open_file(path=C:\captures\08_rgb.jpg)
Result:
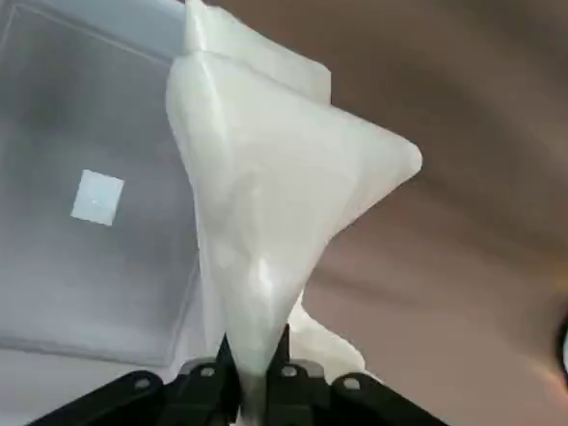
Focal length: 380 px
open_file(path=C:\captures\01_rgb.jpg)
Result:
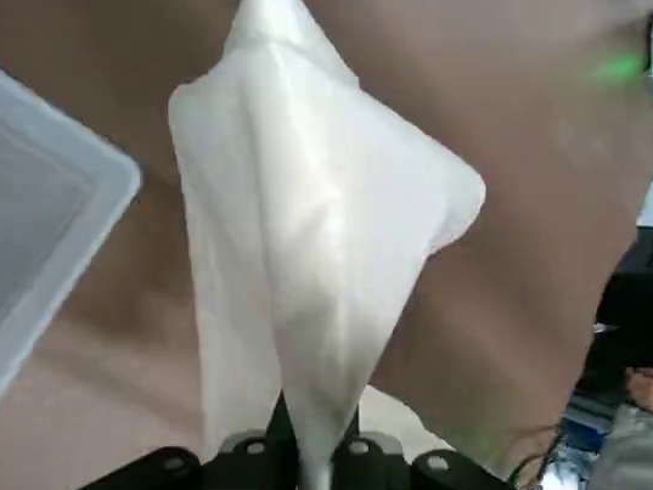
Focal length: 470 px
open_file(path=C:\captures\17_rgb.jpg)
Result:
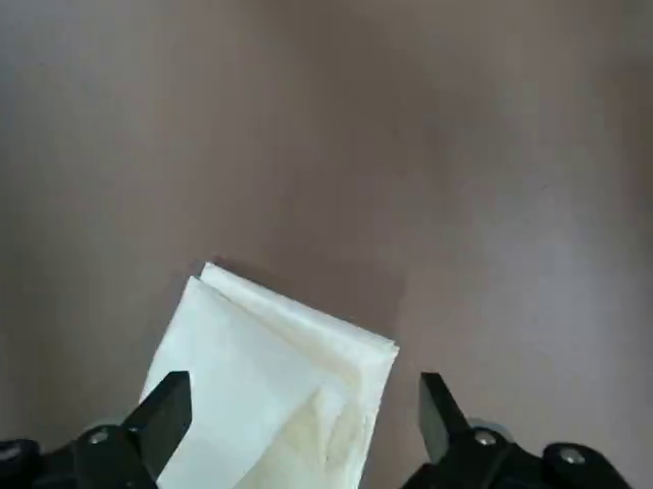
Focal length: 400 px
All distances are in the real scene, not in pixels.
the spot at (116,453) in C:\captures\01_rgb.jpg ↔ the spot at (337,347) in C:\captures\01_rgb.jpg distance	38.2 cm
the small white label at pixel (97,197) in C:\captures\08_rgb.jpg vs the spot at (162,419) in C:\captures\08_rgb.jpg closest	The spot at (162,419) in C:\captures\08_rgb.jpg
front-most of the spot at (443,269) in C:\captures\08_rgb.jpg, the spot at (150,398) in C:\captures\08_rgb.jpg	The spot at (150,398) in C:\captures\08_rgb.jpg
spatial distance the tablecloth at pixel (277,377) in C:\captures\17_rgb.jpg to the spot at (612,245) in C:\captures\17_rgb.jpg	36.7 cm
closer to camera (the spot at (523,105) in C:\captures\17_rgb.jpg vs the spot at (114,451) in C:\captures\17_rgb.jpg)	The spot at (114,451) in C:\captures\17_rgb.jpg
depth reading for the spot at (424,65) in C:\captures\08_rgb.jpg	44.8 cm
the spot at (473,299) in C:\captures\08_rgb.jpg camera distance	50.8 cm
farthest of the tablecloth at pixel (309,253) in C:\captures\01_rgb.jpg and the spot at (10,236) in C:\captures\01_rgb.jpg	The spot at (10,236) in C:\captures\01_rgb.jpg
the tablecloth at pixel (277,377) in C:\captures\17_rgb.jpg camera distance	32.9 cm
